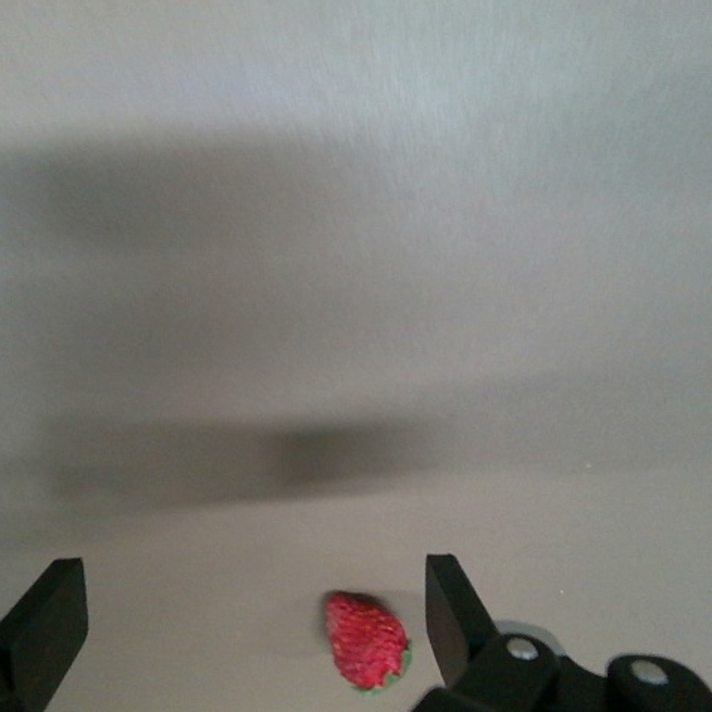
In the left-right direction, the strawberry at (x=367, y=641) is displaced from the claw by 1.6 in right.
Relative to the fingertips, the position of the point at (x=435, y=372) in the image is higher.
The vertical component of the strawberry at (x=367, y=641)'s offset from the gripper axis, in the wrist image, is 2.3 in down.
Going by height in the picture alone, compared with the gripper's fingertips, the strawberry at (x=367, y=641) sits lower.
